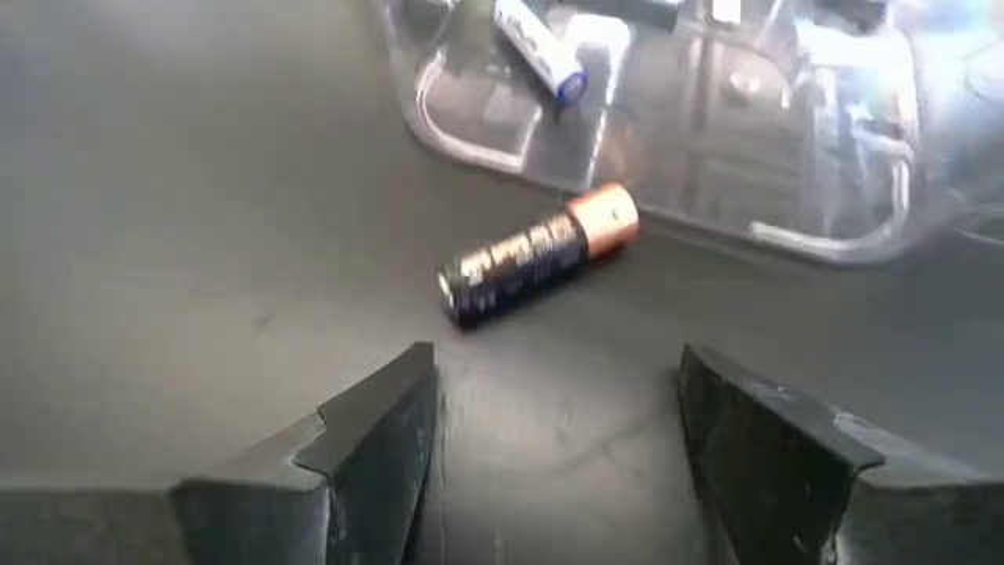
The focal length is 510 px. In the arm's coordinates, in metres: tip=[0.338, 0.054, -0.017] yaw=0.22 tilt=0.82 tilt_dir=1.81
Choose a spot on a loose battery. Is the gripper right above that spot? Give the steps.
Loose battery: at (538, 256)
Spot straight below the gripper: (550, 375)
Offset right in the picture ≈ -0.003 m
Offset up in the picture ≈ 0.024 m
Picture right, in the arm's axes = (cos(yaw), sin(yaw)) = (cos(0.22), sin(0.22)) = (0.976, 0.218)
Picture up, in the arm's axes = (-sin(yaw), cos(yaw)) = (-0.218, 0.976)
Move = offset right * picture right + offset up * picture up = -0.003 * (0.976, 0.218) + 0.024 * (-0.218, 0.976) = (-0.008, 0.023) m
New position = tip + move = (0.338, 0.054) + (-0.008, 0.023) = (0.330, 0.077) m
Distance to move = sqrt((-0.008)^2 + 0.023^2) = 0.024 m
Lined up (within 0.02 m)? 0.024 >= 0.02, so no
